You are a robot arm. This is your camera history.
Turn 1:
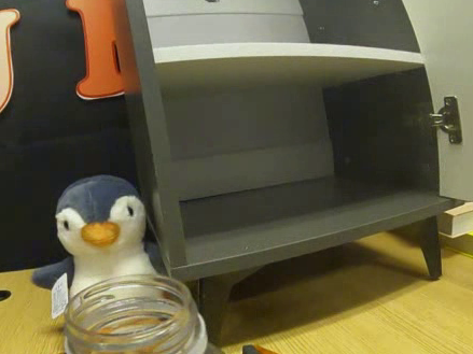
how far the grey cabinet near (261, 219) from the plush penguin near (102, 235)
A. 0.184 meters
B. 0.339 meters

A

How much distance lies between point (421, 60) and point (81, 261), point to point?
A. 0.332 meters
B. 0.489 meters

B

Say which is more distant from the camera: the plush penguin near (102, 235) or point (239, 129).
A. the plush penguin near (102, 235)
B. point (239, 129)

B

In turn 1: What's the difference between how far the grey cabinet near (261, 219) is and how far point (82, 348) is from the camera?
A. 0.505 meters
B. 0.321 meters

B

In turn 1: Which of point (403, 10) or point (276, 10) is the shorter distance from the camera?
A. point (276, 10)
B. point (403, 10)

B

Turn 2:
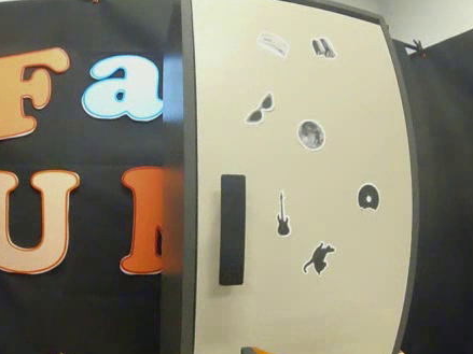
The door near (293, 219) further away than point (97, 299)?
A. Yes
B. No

B

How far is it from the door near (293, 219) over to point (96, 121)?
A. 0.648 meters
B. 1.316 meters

A

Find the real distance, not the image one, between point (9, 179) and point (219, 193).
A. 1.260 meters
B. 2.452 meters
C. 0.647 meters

C

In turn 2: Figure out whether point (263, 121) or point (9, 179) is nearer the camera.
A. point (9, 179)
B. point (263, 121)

B

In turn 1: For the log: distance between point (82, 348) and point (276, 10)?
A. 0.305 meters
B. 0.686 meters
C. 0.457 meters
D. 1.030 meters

B

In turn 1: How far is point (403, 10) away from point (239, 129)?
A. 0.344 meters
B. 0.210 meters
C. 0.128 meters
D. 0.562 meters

A

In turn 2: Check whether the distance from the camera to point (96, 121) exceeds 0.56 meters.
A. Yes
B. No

A

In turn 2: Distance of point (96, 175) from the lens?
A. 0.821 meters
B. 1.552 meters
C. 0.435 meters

A

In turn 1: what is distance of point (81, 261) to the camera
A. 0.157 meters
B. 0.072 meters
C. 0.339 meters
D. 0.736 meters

C

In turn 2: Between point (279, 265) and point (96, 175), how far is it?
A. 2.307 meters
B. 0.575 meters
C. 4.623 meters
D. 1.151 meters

B

